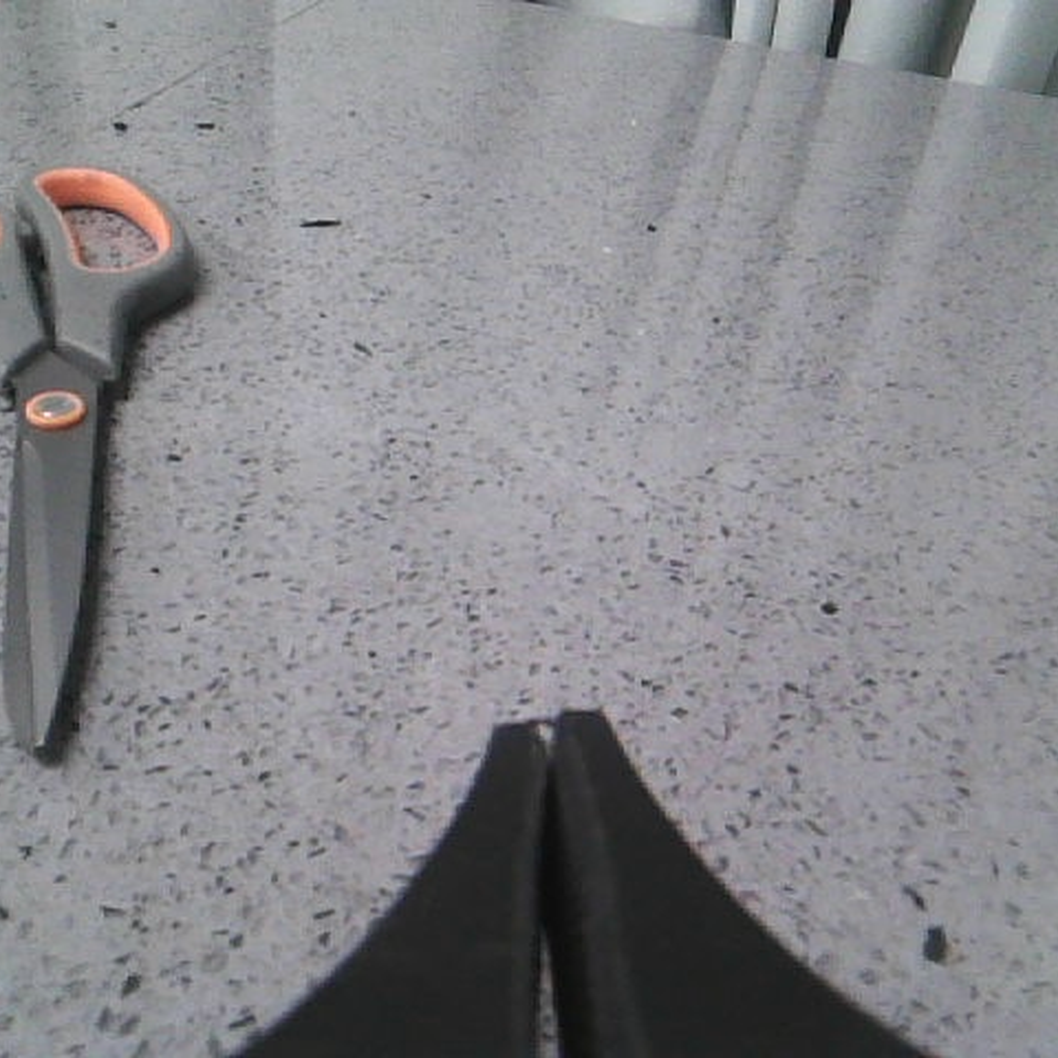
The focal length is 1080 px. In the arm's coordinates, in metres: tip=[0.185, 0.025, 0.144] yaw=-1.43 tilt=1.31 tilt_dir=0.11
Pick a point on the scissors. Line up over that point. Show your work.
Scissors: pixel (54, 358)
Spot straight below the gripper: (531, 999)
Gap right in the picture ≈ -0.103 m
Gap up in the picture ≈ 0.131 m
Picture right, in the arm's axes = (cos(yaw), sin(yaw)) = (cos(-1.43), sin(-1.43)) = (0.140, -0.990)
Picture up, in the arm's axes = (-sin(yaw), cos(yaw)) = (0.990, 0.140)
Move = gap right × picture right + gap up × picture up = -0.103 × (0.140, -0.990) + 0.131 × (0.990, 0.140) = (0.115, 0.120) m
New position = tip + move = (0.185, 0.025) + (0.115, 0.120) = (0.300, 0.145) m
Length of the move = √(0.115² + 0.120²) = 0.166 m
Already lined up (within 0.02 m)? 0.166 ≥ 0.02, so no
